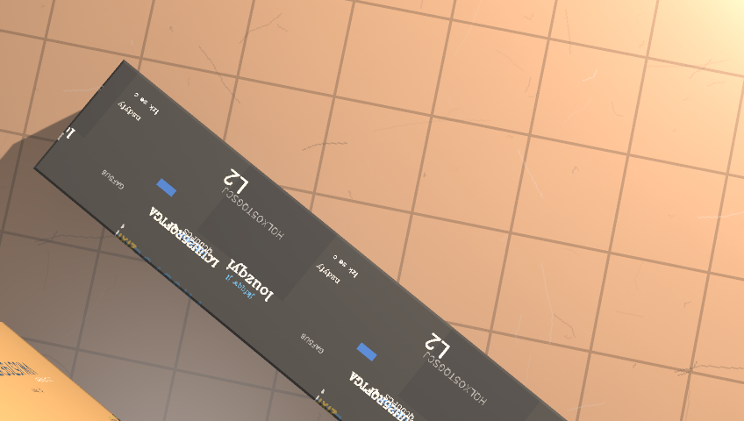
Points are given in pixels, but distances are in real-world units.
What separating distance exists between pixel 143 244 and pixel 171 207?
0.014 metres

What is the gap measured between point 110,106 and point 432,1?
0.375ft

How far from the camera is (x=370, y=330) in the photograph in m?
0.507

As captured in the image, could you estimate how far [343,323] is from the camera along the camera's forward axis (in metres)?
0.507

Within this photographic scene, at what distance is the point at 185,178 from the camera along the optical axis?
513 millimetres

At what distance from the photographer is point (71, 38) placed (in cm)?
55.5

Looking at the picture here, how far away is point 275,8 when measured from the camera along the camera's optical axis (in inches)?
21.81

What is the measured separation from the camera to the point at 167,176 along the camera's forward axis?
51.3 cm

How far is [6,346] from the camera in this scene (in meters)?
0.509

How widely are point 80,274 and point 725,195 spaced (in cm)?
21.4

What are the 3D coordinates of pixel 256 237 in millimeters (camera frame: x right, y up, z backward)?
(-36, -8, -511)

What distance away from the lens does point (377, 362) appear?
1.660 ft

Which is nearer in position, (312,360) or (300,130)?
(312,360)

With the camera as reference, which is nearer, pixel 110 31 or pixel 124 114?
pixel 124 114

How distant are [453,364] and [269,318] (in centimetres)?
5.8

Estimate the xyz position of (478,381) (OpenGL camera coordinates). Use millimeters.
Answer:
(33, -52, -505)

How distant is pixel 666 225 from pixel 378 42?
113mm

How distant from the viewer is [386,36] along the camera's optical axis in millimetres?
552

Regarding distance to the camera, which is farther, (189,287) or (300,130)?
(300,130)

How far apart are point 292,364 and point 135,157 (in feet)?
0.265

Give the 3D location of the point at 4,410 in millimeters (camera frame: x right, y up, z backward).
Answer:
(-94, -51, -424)
